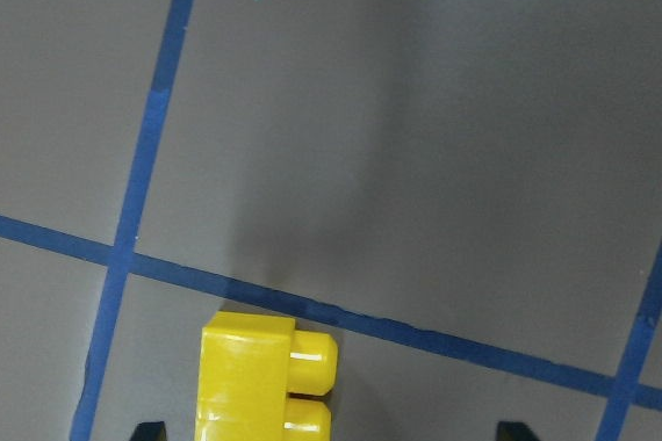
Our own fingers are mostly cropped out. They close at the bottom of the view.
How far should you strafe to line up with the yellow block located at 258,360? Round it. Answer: left: 3 cm
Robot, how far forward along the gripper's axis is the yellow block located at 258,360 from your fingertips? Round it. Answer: 6 cm
